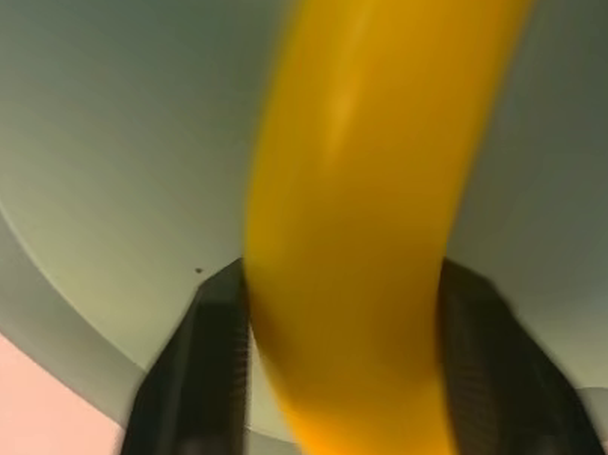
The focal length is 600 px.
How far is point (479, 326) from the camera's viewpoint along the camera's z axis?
0.098m

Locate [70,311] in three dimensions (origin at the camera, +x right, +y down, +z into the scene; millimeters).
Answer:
(-58, 21, 145)

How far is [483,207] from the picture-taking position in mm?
142

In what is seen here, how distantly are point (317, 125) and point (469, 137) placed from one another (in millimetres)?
26

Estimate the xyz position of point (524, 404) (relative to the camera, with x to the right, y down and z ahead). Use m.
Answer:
(0.031, 0.025, 0.084)

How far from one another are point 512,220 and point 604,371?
2.12 inches

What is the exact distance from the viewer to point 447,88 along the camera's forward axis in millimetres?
93

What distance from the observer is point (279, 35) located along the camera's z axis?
119 mm

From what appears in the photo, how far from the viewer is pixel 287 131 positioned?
0.323 feet

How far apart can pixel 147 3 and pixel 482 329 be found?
0.085 meters

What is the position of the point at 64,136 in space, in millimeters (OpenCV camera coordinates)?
(-51, -19, 125)

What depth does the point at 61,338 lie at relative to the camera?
0.147 m

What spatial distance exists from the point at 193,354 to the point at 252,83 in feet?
0.198

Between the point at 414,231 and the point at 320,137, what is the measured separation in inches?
0.90

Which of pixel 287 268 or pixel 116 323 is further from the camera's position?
pixel 116 323

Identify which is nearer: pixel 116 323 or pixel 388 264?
pixel 388 264

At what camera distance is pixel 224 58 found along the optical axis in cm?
11.9

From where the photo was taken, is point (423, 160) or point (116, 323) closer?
point (423, 160)

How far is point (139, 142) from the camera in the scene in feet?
0.416

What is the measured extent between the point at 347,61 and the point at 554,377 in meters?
0.057

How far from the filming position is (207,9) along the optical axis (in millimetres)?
114
